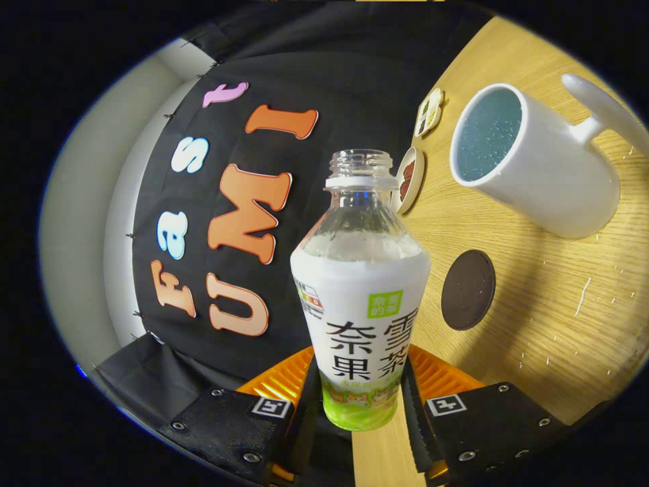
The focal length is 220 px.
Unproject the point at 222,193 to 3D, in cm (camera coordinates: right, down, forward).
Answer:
(-39.8, -21.7, 76.8)

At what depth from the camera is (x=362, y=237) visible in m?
0.077

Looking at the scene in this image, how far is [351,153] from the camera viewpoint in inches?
3.15

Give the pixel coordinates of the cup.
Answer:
(531, 159)

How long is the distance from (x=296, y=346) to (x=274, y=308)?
0.668 ft

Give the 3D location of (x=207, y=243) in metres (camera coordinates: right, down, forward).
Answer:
(-0.464, -0.003, 0.791)

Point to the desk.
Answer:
(551, 318)

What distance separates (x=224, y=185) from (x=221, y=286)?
43.9 cm

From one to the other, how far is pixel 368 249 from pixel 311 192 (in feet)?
2.221

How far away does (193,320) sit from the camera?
859mm

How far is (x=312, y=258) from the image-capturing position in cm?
7.8

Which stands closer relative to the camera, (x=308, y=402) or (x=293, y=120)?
(x=308, y=402)

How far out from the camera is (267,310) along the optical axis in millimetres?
783

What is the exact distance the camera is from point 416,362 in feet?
0.325

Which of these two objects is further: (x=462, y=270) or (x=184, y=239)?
(x=184, y=239)

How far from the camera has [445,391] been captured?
6.6cm

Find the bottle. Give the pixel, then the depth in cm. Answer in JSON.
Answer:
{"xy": [360, 297], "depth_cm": 7.1}

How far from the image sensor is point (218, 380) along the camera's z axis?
776 mm

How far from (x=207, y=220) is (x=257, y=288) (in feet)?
1.176

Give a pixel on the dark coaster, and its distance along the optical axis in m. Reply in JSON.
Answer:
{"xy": [468, 289], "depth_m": 0.176}
